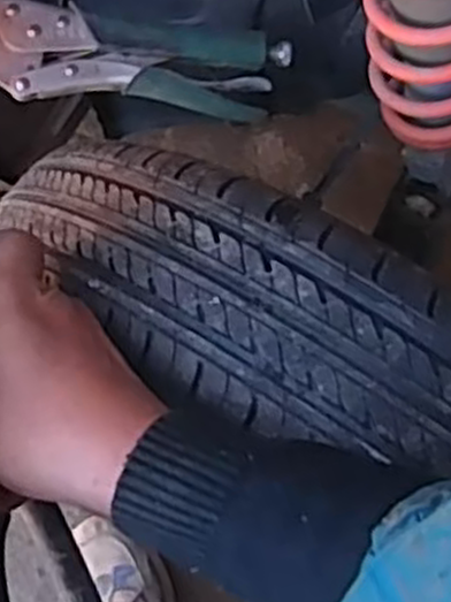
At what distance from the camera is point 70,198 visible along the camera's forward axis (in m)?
0.506

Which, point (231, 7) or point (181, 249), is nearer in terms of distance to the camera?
point (181, 249)

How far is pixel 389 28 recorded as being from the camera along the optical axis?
48.1 cm

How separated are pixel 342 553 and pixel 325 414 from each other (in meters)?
0.079

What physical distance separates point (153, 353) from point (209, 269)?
4.8 centimetres

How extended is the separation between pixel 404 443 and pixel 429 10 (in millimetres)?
225

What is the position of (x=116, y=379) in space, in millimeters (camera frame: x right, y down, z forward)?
(-46, 33, 391)

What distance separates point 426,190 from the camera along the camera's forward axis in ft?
2.158

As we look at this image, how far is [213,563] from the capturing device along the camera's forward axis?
0.359m

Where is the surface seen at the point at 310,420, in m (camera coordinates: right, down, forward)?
(0.038, 0.053, 0.412)

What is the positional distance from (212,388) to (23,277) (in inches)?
3.93

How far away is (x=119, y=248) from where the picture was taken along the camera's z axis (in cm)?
46.3

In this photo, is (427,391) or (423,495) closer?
(423,495)

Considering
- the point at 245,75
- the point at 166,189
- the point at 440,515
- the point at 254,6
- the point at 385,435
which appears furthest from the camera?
the point at 254,6

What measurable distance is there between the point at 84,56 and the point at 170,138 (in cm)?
50.1

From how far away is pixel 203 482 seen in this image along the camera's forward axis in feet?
1.164

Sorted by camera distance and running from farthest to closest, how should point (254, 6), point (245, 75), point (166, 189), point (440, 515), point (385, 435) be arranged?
point (254, 6) > point (245, 75) > point (166, 189) > point (385, 435) > point (440, 515)

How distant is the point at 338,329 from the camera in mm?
420

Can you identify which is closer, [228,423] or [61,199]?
[228,423]

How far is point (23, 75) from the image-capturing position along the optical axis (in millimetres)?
531

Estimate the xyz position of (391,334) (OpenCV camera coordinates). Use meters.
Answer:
(0.077, 0.015, 0.419)

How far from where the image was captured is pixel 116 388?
1.255 feet

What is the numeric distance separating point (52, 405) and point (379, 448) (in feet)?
0.479
